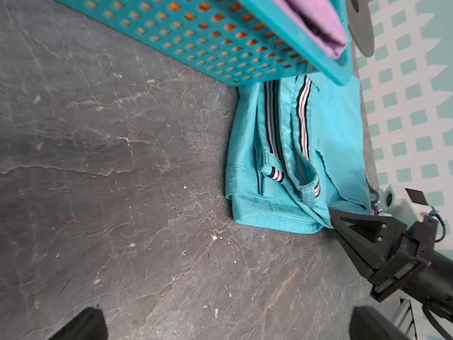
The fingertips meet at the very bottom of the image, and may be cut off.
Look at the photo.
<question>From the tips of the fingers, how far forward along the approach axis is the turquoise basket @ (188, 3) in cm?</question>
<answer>11 cm</answer>
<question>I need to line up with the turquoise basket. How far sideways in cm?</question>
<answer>left 2 cm</answer>
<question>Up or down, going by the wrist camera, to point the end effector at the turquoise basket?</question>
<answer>up</answer>
